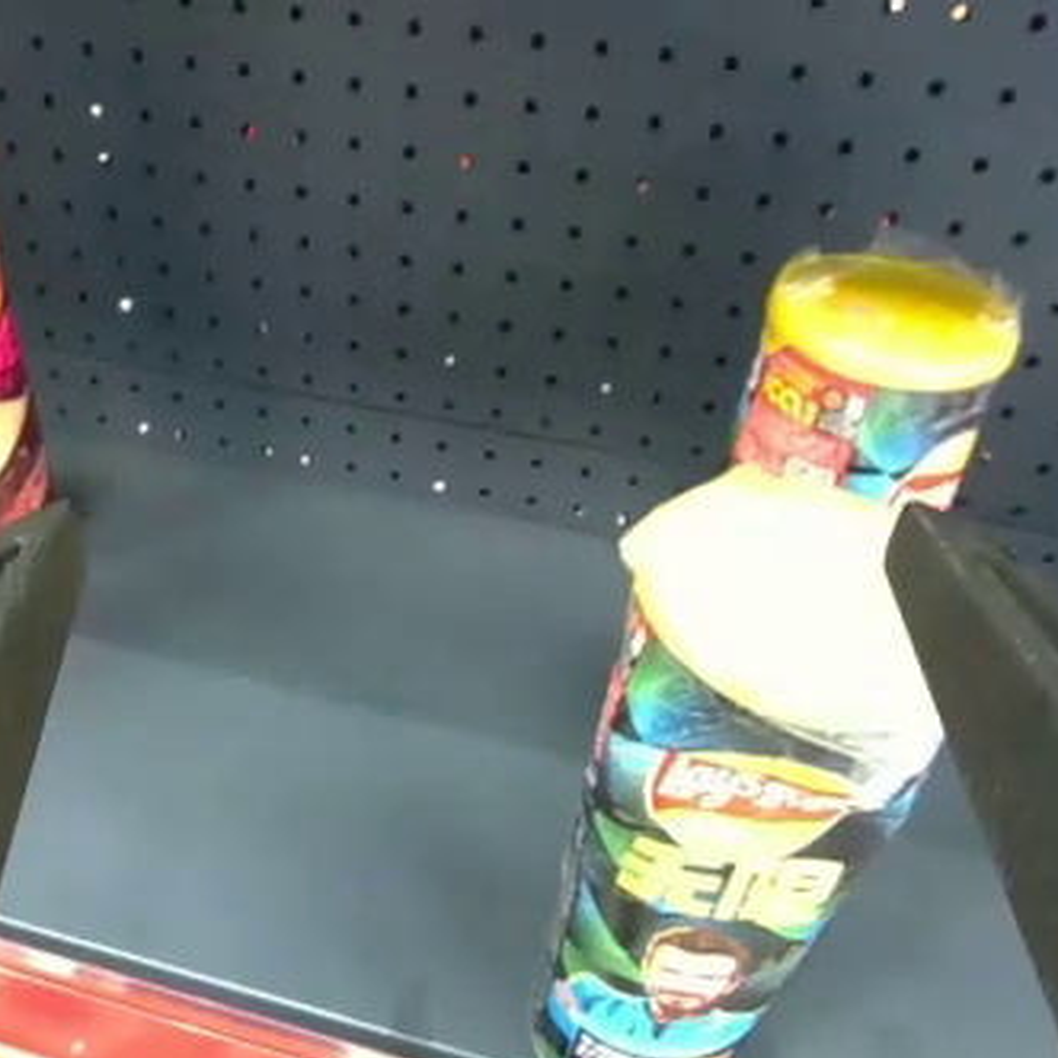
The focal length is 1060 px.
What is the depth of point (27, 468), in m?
0.47
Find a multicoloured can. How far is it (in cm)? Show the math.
Pixel: (890, 346)
Edges: (761, 342), (986, 402)
Span in pixels = √((986 - 761)² + (402 - 342)²) = 233 px
Actual span ≈ 6.4 cm
Depth = focal length × actual span / span in pixels = 1060 × 6.4 / 233 = 29.1 cm
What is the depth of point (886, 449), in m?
0.31
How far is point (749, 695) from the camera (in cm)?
18.4
